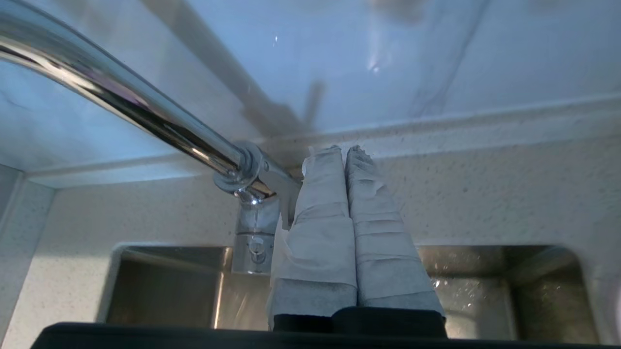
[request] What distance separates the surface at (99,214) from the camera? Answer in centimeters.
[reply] Roughly 45.8 centimeters
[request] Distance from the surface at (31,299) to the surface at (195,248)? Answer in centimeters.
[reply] Roughly 27.2 centimeters
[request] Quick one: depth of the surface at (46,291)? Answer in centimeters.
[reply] Roughly 43.3 centimeters
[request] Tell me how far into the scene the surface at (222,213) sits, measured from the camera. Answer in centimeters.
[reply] Roughly 38.1 centimeters
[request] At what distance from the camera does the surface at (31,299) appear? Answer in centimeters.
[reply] Roughly 43.8 centimeters
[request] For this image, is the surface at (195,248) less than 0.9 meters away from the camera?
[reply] Yes
